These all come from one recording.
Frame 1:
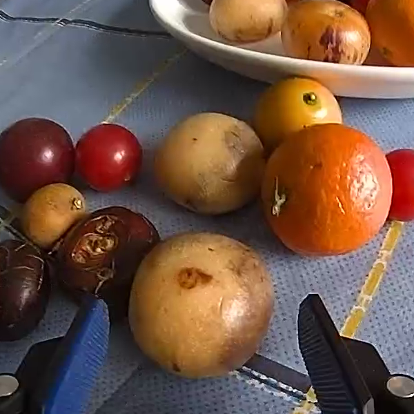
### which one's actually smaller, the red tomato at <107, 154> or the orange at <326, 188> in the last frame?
the red tomato

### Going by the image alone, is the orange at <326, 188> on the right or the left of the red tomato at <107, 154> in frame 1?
right

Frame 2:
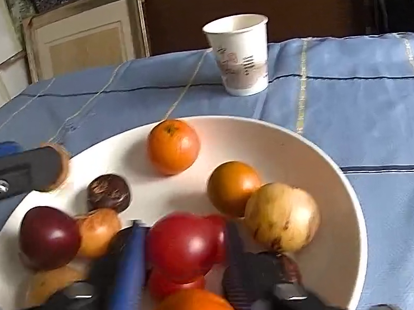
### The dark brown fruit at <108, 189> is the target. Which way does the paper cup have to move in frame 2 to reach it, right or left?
left

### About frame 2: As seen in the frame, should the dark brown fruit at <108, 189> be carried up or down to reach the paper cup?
up

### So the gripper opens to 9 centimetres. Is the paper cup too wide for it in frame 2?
nope

